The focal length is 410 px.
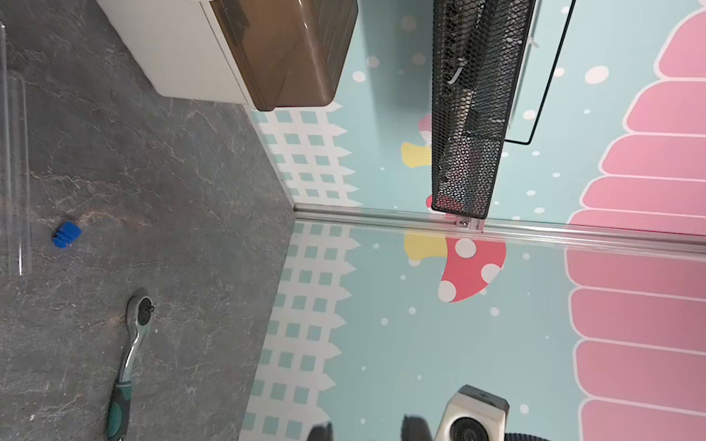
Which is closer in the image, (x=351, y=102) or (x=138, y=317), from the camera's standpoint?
(x=138, y=317)

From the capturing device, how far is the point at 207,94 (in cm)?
45.1

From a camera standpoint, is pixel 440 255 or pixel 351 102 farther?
pixel 440 255

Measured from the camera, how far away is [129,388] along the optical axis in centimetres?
45.7

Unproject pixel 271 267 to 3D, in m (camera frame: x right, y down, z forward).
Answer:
(-0.169, 0.091, 0.856)

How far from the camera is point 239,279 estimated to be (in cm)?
71.8

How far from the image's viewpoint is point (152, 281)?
49.8cm

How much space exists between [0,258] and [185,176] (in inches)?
9.61

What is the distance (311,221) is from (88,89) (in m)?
0.654

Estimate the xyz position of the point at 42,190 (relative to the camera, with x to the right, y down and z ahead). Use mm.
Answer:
(-266, -24, 354)

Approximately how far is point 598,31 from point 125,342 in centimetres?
69.1

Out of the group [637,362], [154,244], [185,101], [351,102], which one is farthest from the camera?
[637,362]

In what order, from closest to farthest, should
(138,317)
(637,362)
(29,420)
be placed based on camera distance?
(29,420)
(138,317)
(637,362)

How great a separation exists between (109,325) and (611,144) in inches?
30.71

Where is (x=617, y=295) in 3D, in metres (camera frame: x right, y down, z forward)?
(0.551, 0.146, 0.836)

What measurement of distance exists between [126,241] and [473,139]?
0.406 metres

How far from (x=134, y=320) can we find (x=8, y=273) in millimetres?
145

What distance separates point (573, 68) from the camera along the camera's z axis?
58.3cm

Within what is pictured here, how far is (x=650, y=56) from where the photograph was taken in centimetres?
55.0

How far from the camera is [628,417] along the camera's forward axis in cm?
72.9

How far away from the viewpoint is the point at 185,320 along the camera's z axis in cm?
57.0

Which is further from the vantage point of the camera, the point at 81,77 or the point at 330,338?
the point at 330,338

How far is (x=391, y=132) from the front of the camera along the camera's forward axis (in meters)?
0.751
